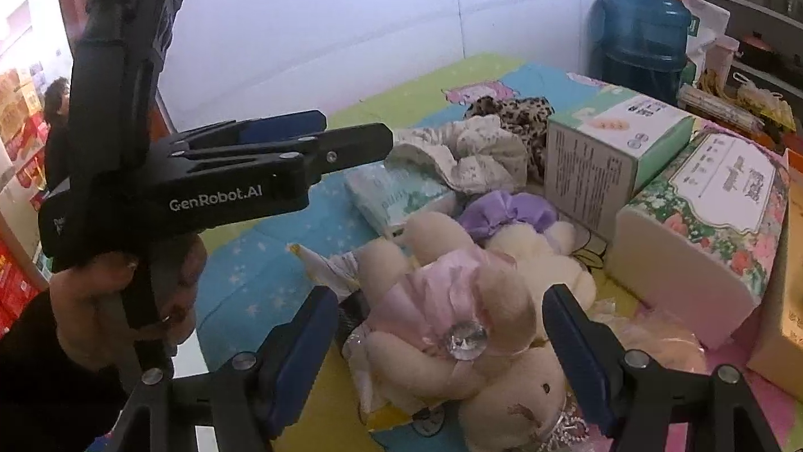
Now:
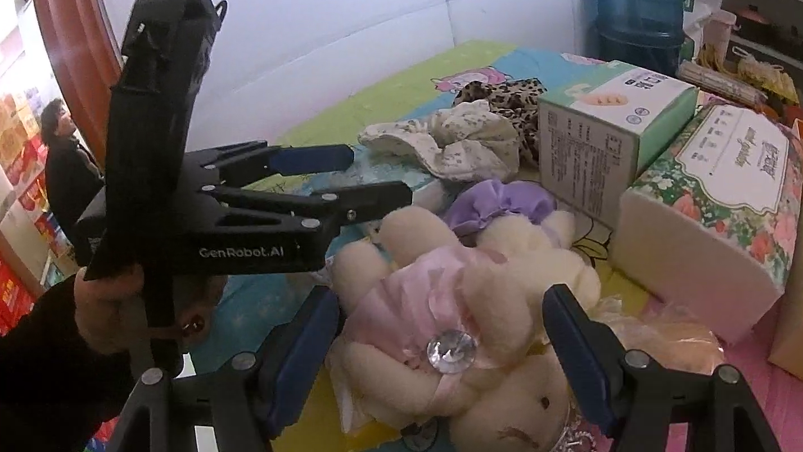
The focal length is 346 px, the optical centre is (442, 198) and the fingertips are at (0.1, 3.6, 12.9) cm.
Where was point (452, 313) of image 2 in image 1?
[469, 306]
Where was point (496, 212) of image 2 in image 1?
[504, 220]
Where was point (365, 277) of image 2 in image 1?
[390, 273]
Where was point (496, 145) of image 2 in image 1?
[507, 161]
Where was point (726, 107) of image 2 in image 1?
[719, 136]
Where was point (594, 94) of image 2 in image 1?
[599, 119]
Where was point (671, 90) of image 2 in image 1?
[669, 119]
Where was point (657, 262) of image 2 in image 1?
[647, 271]
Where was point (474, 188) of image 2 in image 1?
[484, 198]
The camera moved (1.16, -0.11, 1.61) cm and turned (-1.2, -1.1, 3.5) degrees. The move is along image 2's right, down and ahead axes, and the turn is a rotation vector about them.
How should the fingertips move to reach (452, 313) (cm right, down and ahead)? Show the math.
In image 1: (469, 306)
Lens distortion: small
Corrected for the turn = (469, 306) rotated by (1.2, 1.1, -3.5) degrees = (482, 296)
Shift in x = 482 - 452 = 30 px
Pixels from centre = 482 - 442 = 40 px
Depth = (focal length * move right - pixels from centre * move ahead) / shift = (346 * 1.16 - 40 * 1.61) / 30 = (401.36 - 64.4) / 30 = 336.96 / 30 = 11.2 cm
Right of the camera ≈ 0.3 cm
Down from the camera ≈ 3.9 cm
Offset = (right, down, depth) - fingertips = (0.3, 3.9, 11.2) - (0.1, 3.6, 12.9) = (0.2, 0.3, -1.7) cm
Would the fingertips close on that exact spot? yes
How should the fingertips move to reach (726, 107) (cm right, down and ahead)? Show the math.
In image 1: (719, 136)
Lens distortion: too large to triangulate
Depth by eye ≈ 15.7 cm
Right of the camera ≈ 17.9 cm
Down from the camera ≈ -5.7 cm
Offset = (right, down, depth) - fingertips = (17.9, -5.7, 15.7) - (0.1, 3.6, 12.9) = (17.8, -9.3, 2.8) cm
Would the fingertips close on that exact spot? no
